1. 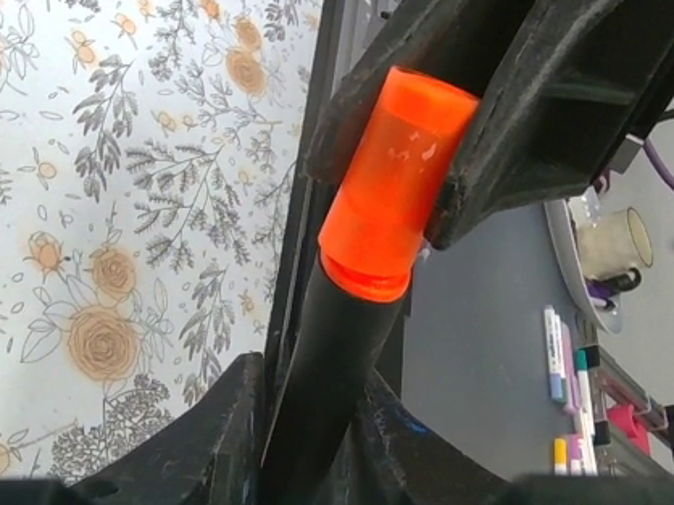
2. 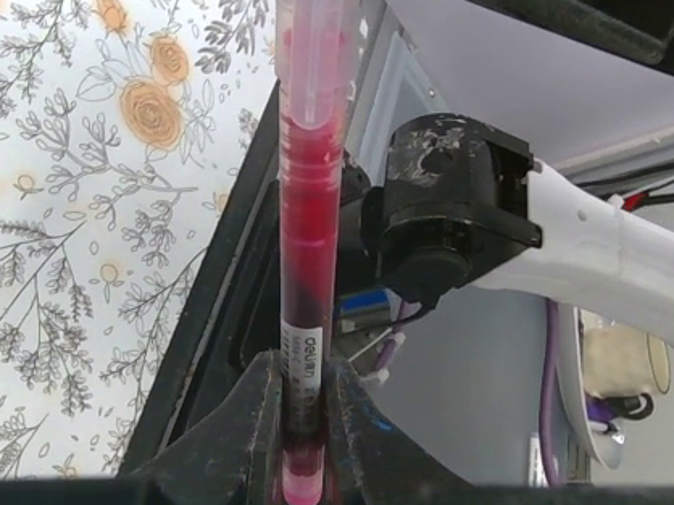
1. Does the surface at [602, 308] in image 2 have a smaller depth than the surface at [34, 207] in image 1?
no
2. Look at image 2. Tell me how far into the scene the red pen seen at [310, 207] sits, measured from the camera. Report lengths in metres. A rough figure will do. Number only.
0.10
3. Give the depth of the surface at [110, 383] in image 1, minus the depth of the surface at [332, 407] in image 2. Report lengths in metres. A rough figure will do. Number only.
0.21
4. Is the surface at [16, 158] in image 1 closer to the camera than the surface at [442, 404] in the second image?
yes
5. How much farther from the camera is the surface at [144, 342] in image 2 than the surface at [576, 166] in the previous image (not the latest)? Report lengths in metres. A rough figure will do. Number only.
0.15
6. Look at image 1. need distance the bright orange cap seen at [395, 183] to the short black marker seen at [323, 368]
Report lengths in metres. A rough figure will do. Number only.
0.04
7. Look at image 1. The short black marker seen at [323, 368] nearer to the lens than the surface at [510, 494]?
no
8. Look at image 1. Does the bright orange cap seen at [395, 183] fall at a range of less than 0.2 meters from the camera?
yes
